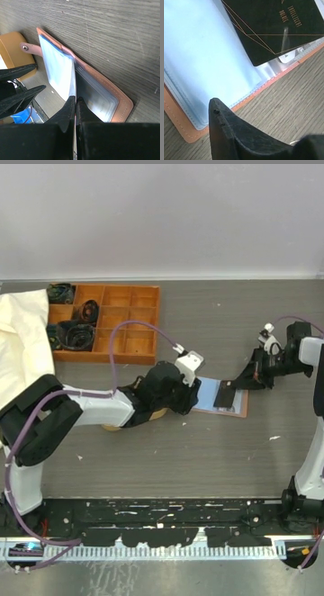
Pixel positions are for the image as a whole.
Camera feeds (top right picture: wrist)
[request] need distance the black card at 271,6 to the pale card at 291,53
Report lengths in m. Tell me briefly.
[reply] From the black card at 271,6 to the pale card at 291,53 it is 0.038 m.
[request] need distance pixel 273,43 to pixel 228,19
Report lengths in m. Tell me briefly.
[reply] From pixel 273,43 to pixel 228,19 it is 0.035 m.
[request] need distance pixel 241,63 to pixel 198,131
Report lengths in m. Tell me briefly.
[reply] From pixel 241,63 to pixel 198,131 it is 0.056 m.
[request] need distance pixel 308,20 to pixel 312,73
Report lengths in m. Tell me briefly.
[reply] From pixel 308,20 to pixel 312,73 it is 0.049 m.
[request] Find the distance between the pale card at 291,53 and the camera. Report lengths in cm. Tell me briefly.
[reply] The pale card at 291,53 has a depth from the camera of 18.7 cm.
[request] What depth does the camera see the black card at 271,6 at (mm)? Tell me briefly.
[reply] The black card at 271,6 appears at a camera distance of 169 mm.
